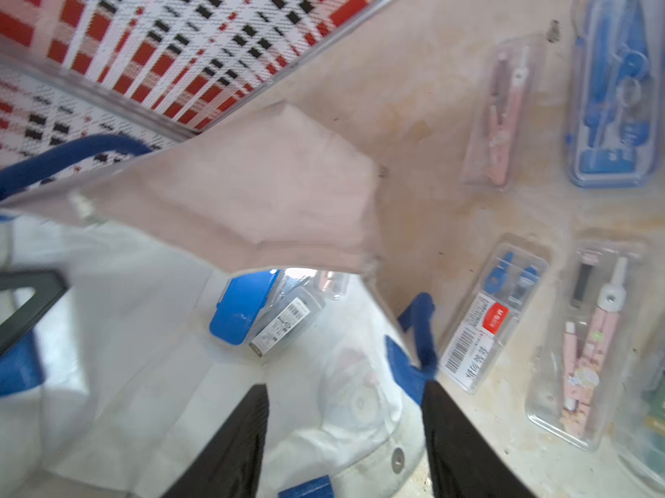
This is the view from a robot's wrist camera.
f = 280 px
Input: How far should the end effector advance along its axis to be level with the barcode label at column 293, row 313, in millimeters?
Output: 212 millimeters
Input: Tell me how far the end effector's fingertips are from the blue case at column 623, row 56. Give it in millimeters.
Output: 328 millimeters
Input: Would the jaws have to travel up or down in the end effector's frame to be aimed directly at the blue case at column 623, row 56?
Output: Up
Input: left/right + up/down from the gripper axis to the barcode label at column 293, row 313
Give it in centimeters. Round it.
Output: Left: 5 centimeters and down: 14 centimeters
